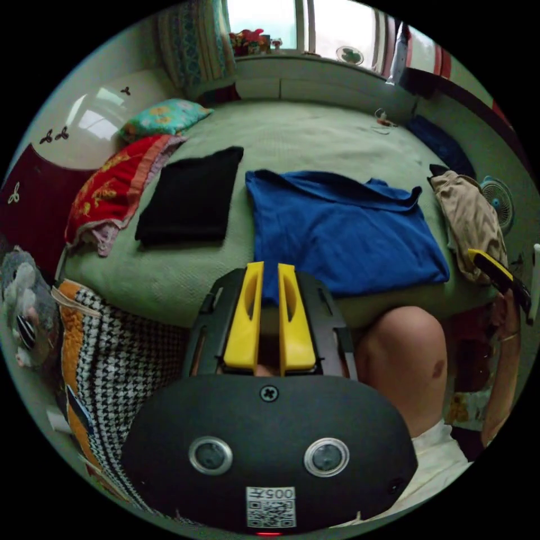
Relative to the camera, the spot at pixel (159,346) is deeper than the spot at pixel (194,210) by 0.161 m.
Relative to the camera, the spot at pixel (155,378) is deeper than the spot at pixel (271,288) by 0.135 m.
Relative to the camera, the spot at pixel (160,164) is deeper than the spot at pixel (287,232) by 0.168 m.
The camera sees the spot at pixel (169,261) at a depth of 0.371 m.
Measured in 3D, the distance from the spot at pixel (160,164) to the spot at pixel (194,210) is 0.528 m.
